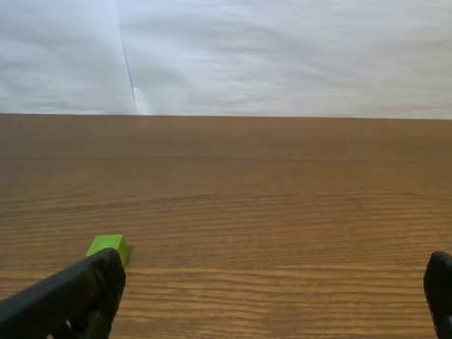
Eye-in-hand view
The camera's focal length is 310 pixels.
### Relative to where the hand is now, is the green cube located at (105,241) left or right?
Left.

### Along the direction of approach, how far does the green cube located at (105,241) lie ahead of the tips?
159 millimetres.

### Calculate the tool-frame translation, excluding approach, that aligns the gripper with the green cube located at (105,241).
169 millimetres to the left, 130 millimetres down.

